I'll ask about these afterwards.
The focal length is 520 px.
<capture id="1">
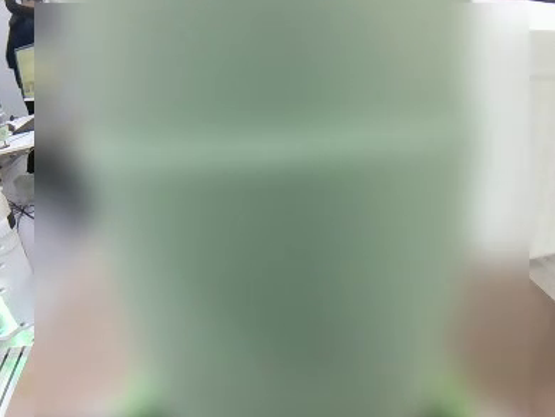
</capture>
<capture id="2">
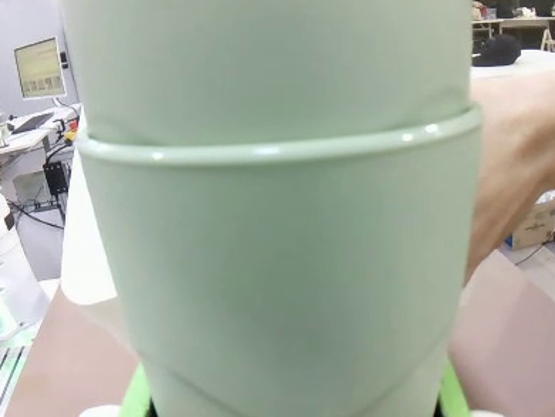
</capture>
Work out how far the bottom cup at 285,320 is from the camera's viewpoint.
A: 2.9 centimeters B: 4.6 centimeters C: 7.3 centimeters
C
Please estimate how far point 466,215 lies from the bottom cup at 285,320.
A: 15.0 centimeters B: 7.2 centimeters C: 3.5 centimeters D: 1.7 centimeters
C
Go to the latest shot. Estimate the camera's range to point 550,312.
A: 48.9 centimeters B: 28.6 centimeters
A
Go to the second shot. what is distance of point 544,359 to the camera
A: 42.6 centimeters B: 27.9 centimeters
A
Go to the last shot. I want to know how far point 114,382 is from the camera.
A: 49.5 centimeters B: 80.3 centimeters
A
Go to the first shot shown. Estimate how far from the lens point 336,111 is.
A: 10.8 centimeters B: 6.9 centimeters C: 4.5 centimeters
B
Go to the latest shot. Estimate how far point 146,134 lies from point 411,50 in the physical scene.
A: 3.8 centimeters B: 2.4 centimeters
A
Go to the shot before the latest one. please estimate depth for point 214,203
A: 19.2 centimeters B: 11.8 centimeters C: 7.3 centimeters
C
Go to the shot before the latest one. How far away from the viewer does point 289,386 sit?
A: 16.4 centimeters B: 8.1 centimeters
B
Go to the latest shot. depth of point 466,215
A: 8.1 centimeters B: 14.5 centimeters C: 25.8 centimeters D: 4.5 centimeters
A
